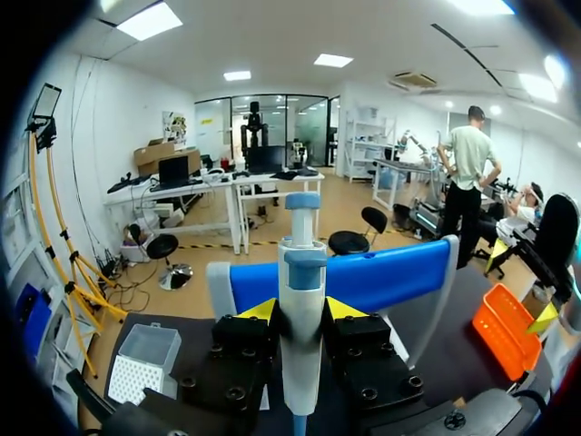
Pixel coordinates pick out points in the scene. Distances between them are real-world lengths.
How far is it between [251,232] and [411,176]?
15.346ft

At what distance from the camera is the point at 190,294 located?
4.440 ft

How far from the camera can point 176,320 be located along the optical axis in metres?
0.36

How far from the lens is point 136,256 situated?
1.55 meters

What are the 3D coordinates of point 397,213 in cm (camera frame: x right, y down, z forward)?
(132.1, -18.5, 236.1)

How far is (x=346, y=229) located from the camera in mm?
2366

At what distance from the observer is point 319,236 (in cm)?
219.6

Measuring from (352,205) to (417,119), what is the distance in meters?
3.72

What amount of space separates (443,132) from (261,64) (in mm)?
5483

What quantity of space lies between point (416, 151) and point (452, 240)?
5.46 m

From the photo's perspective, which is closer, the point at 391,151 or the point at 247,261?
the point at 247,261

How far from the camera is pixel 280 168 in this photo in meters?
1.91

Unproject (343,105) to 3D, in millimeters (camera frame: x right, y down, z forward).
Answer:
(1082, -2943, 3941)

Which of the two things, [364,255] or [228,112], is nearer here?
[364,255]

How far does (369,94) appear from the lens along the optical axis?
3.66 metres

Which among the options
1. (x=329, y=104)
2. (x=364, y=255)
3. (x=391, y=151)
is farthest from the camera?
(x=329, y=104)

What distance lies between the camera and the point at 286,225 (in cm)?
243.6

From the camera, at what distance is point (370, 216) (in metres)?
1.43

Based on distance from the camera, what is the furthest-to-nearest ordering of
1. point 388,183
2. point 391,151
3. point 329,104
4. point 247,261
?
1. point 329,104
2. point 391,151
3. point 388,183
4. point 247,261

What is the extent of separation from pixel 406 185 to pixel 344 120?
2.30 metres

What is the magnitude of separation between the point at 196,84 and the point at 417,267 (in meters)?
5.32

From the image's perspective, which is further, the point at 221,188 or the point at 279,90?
the point at 279,90

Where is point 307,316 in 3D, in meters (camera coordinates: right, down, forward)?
(0.004, 0.047, 0.094)
